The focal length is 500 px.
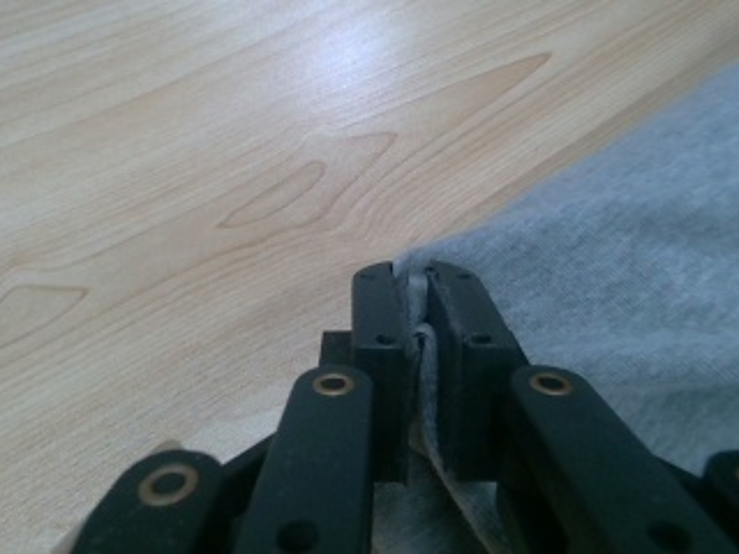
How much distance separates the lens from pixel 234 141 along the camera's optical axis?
0.156 meters

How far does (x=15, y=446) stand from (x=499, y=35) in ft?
0.645

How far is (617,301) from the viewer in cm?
11.6

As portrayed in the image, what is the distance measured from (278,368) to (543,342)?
0.060m

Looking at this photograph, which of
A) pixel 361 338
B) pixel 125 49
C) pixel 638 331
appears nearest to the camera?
pixel 361 338

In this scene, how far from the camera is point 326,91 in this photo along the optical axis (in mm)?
169

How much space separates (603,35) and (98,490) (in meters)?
0.217

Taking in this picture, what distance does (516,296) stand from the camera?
117mm

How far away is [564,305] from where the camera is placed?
0.380ft

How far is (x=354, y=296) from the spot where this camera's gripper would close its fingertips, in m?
0.024

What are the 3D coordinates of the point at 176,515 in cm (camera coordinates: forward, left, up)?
(5.2, 2.0, -2.5)

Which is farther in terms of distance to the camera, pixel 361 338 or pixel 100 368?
pixel 100 368

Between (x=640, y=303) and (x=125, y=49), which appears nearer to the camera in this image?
(x=640, y=303)

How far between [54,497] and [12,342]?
1.59 inches

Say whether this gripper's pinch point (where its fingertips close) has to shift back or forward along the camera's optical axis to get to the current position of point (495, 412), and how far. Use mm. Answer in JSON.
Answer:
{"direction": "back", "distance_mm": 36}

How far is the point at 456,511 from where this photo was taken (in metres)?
0.086

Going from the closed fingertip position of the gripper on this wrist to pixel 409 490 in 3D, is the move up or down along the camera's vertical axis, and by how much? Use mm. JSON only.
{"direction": "down", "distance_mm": 30}

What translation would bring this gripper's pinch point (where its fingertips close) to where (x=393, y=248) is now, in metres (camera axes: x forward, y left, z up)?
(0.024, 0.001, 0.015)

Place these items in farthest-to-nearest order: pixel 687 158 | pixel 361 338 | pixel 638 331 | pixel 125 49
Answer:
pixel 125 49, pixel 687 158, pixel 638 331, pixel 361 338

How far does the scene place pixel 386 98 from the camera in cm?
16.8

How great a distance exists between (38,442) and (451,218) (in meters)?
0.115

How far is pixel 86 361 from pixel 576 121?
160 millimetres

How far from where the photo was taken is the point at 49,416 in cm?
11.1

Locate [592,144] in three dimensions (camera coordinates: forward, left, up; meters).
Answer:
(0.160, -0.071, 0.042)

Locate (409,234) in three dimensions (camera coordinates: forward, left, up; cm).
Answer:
(14.0, -1.1, 1.2)

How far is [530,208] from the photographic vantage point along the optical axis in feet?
0.434
